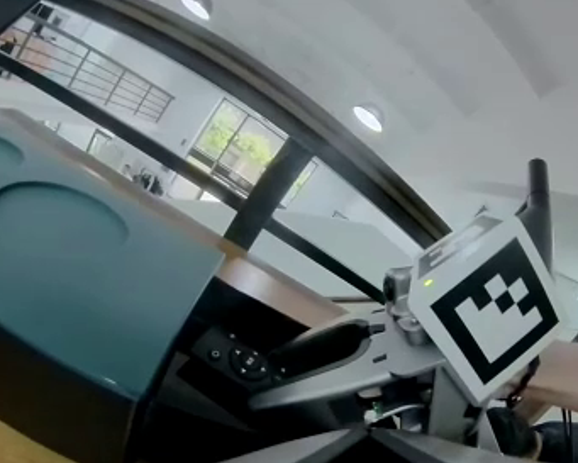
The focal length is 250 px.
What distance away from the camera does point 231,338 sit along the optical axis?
17.7cm

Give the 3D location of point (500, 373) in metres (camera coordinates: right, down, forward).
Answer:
(0.094, 0.060, 0.076)

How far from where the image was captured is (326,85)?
5580 mm

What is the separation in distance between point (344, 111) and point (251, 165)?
2.84 metres

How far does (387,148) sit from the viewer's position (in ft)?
19.13

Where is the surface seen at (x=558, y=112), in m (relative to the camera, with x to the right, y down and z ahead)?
(2.614, -1.519, 1.788)

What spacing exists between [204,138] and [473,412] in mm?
8191

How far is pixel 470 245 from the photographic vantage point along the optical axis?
10.0 centimetres

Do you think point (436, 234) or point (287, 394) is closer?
point (287, 394)

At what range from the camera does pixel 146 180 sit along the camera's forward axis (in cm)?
701.2

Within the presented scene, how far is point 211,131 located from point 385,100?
4.70 meters

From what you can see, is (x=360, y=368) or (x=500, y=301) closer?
(x=500, y=301)

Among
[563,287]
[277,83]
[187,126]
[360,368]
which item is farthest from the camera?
[187,126]

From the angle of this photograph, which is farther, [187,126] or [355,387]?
[187,126]

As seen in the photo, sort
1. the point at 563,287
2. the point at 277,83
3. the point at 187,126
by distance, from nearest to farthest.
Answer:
1. the point at 277,83
2. the point at 563,287
3. the point at 187,126

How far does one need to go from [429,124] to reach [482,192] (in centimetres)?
231.6

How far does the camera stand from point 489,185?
2330 millimetres

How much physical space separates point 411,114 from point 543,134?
2.86 meters

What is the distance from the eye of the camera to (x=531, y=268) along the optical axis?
0.08 m

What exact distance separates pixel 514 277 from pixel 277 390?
13.9 centimetres

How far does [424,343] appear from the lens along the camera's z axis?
0.342 feet

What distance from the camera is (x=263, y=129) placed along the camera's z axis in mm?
7195

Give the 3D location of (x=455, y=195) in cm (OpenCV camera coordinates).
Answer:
(218.0, -60.0, 307.5)
